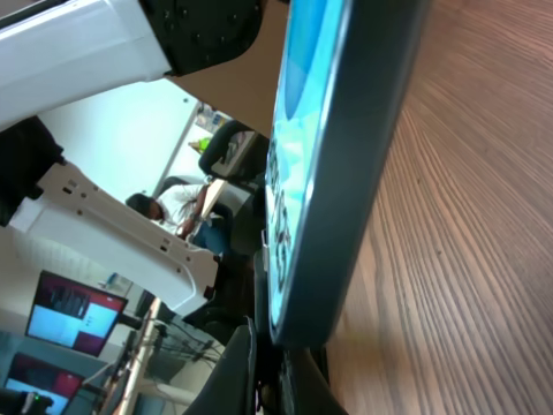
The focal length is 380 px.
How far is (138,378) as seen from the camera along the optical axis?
4.802 feet

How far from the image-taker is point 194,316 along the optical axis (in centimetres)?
40.0

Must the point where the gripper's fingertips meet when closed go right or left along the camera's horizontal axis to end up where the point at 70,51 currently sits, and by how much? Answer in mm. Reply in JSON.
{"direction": "left", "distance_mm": 126}

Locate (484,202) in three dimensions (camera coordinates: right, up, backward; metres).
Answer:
(0.181, 0.004, -0.328)

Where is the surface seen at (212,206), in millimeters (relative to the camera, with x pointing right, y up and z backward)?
(-415, 3, -2418)

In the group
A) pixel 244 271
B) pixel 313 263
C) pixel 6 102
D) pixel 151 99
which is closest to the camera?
pixel 313 263

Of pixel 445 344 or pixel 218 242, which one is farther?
pixel 218 242

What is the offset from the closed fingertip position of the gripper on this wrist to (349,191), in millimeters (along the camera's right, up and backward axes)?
(11, 36, 50)

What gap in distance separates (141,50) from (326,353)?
369 mm

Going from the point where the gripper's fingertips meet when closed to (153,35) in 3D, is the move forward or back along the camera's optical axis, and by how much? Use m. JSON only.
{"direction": "forward", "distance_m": 0.124}

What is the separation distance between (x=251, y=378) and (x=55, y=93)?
25.8 centimetres

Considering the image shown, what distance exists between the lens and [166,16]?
21.1 centimetres

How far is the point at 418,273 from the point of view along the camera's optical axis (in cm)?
36.2

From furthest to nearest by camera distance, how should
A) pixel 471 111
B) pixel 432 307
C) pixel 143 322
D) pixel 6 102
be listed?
pixel 143 322
pixel 471 111
pixel 432 307
pixel 6 102

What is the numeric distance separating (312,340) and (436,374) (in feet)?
0.935

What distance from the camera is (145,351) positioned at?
1.542 m

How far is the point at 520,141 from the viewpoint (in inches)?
12.61

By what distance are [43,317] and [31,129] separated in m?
1.456

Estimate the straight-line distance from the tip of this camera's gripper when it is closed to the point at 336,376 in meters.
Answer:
0.351

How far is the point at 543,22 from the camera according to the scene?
1.167ft

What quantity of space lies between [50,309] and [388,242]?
4.935 ft

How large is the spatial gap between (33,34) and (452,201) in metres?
0.360

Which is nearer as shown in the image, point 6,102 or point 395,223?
point 6,102

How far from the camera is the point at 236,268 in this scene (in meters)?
0.448

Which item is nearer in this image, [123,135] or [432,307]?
[432,307]

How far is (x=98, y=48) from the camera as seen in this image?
0.745 feet

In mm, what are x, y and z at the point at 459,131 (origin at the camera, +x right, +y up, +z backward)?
(192, 79, -394)
